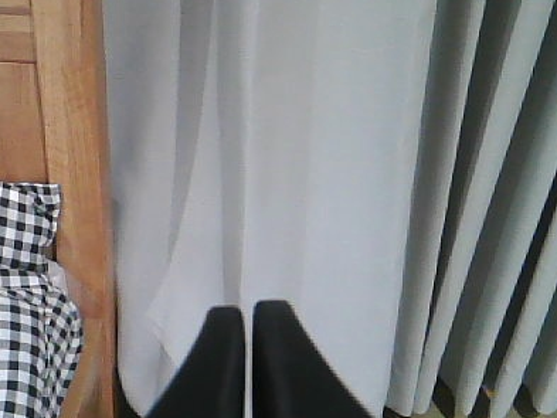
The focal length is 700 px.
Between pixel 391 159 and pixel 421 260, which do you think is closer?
pixel 391 159

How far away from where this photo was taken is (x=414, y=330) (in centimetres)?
120.3

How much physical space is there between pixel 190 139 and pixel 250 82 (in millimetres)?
144

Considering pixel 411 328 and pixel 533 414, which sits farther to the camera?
pixel 533 414

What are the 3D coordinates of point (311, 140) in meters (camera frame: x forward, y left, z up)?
(0.908, -0.043, 0.088)

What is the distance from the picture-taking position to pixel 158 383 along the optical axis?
3.302ft

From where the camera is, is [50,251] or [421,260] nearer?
[50,251]

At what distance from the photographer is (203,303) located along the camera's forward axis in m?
0.987

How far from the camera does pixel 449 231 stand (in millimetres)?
1120

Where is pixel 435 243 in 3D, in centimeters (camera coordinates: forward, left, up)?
(110.9, -24.4, -5.3)

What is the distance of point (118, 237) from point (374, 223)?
1.139 ft

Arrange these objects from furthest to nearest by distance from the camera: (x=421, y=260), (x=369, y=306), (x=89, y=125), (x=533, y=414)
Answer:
1. (x=533, y=414)
2. (x=421, y=260)
3. (x=369, y=306)
4. (x=89, y=125)

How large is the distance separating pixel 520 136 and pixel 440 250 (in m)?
0.216

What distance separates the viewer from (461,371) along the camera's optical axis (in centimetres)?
131.1

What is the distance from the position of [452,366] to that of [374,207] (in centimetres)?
51.4

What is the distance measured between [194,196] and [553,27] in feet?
1.809

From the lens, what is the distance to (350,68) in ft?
2.849

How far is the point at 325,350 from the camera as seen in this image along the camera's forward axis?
3.430ft

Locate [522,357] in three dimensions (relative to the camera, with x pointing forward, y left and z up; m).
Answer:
(1.254, -0.419, -0.256)

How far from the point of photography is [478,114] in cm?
103.0

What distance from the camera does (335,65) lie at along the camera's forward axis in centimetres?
86.8

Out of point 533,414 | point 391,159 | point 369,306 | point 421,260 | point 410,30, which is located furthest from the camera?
point 533,414

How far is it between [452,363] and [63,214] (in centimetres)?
80.8
